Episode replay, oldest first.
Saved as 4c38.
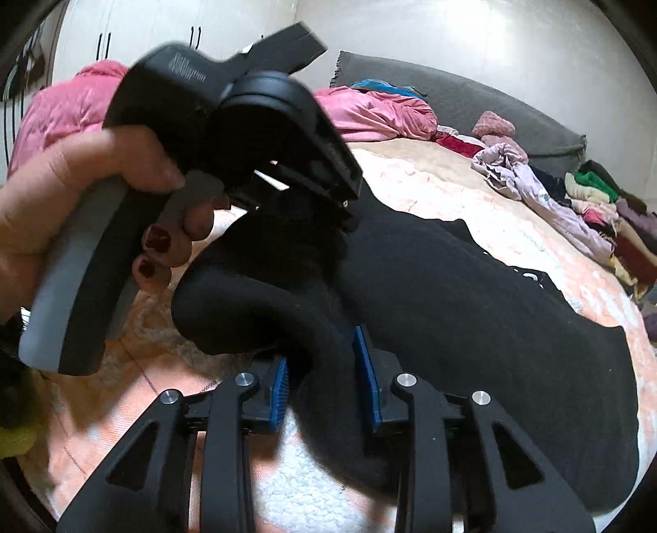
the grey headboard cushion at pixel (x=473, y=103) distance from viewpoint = 130 cm
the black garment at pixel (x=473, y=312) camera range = 13 cm
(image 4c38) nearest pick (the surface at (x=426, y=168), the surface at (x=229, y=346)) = the surface at (x=229, y=346)
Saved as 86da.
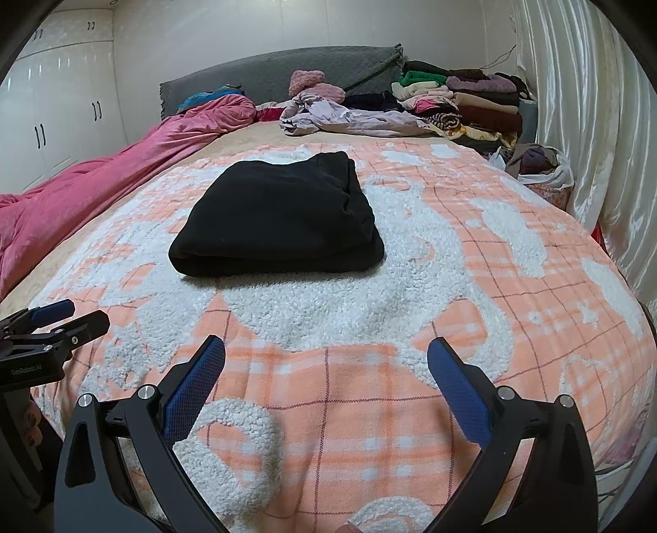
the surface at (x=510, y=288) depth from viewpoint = 19 cm
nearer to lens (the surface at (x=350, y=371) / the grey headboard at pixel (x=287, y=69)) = the surface at (x=350, y=371)
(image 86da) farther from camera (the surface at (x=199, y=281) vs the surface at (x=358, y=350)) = the surface at (x=199, y=281)
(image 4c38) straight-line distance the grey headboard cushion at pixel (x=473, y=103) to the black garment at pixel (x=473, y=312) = 197 cm
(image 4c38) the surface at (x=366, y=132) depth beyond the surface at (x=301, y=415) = 68 cm
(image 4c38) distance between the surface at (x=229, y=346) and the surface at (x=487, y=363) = 13 cm
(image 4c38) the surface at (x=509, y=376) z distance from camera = 10 cm
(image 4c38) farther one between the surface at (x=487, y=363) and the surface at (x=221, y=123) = the surface at (x=487, y=363)
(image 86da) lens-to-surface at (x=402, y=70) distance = 140 cm
